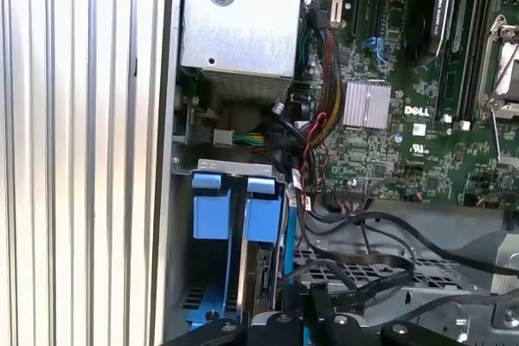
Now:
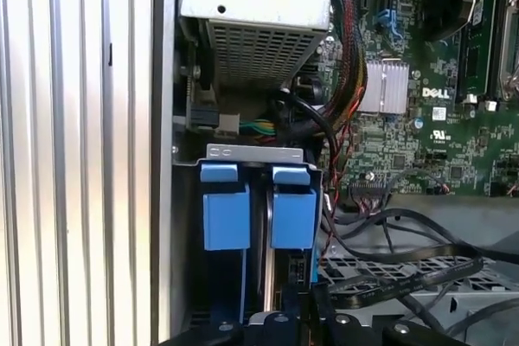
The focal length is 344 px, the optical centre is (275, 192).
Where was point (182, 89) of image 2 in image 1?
[183, 114]
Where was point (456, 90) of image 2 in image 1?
[436, 109]
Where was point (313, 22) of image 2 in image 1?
[280, 72]
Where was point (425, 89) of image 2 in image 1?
[407, 107]
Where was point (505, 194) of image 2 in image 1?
[475, 204]
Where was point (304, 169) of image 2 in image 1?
[272, 181]
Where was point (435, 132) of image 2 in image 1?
[414, 146]
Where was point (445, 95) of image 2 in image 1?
[426, 113]
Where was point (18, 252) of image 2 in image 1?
[55, 229]
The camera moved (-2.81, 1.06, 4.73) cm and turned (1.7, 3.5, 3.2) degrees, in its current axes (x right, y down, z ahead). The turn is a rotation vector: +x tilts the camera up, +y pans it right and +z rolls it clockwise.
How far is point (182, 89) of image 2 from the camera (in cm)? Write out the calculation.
Same point in image 1: (183, 114)
Lens distortion: small
Without the rotation = (183, 114) rotated by (-1.7, -3.5, -3.2) degrees = (157, 129)
Disparity in y = 129 − 89 = 40 px
Pixels from centre = 129 − 192 = -63 px
Depth = (focal length × move down − pixels from centre × move ahead) ÷ disparity = (344 × 1.06 − (-63) × 4.73) ÷ 40 = (364.64 − (-297.99)) ÷ 40 = 662.63 ÷ 40 = 16.6 cm
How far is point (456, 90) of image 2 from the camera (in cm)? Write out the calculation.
Same point in image 1: (436, 109)
Lens distortion: small
Without the rotation = (436, 109) rotated by (-1.7, -3.5, -3.2) degrees = (406, 114)
Disparity in x = 406 − 456 = -50 px
Pixels from centre = 406 − 275 = 131 px
Depth = (focal length × move right − pixels from centre × move ahead) ÷ disparity = (344 × (-2.81) − 131 × 4.73) ÷ (-50) = (-966.64 − 619.63) ÷ (-50) = -1586.27 ÷ (-50) = 31.7 cm
